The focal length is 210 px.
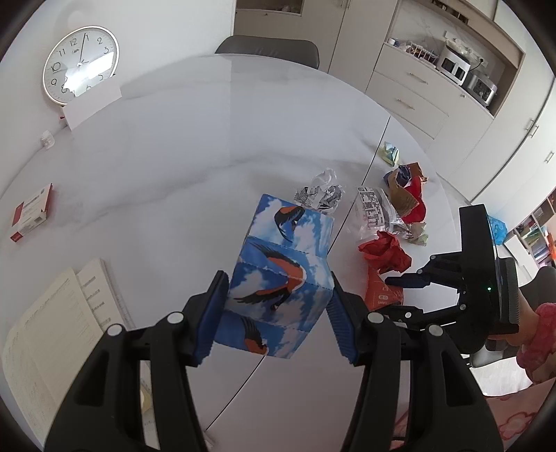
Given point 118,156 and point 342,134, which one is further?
point 342,134

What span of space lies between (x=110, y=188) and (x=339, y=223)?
363mm

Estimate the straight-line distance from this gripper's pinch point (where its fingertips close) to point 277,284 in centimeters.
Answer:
3.4

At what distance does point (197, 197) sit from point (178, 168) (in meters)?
0.072

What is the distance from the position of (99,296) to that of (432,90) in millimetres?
2221

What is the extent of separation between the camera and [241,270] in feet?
0.320

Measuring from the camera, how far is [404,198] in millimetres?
281

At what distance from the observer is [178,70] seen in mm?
550

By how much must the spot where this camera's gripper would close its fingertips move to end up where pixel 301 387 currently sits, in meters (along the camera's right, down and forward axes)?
(0.030, 0.134, 0.050)

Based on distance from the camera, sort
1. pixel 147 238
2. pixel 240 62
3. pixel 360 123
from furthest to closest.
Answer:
1. pixel 240 62
2. pixel 360 123
3. pixel 147 238

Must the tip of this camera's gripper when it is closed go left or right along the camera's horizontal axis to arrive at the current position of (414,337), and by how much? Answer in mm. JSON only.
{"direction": "right", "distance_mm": 57}

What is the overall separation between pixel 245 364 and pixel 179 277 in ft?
0.398

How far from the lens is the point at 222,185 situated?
300 mm

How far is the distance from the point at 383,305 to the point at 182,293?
0.229 m

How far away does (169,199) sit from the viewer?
0.910 feet

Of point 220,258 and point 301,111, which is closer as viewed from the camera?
point 220,258

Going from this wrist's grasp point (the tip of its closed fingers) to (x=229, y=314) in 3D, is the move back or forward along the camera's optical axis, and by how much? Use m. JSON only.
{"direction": "back", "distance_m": 0.025}

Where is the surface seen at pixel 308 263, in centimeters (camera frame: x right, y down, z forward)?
(1.9, 1.9, 11.1)

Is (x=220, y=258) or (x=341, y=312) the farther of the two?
(x=220, y=258)

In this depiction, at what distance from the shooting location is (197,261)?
239mm

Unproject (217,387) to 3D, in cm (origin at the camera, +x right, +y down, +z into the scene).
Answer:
(-5.6, 16.4, 17.0)

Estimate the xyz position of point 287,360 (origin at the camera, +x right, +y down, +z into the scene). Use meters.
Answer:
(0.016, 0.140, 0.195)

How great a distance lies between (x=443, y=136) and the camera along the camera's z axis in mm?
1371

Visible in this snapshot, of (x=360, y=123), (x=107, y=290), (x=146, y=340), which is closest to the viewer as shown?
(x=146, y=340)

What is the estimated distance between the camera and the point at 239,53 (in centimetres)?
71.3

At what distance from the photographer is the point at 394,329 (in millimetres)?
65

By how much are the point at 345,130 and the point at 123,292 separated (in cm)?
50.8
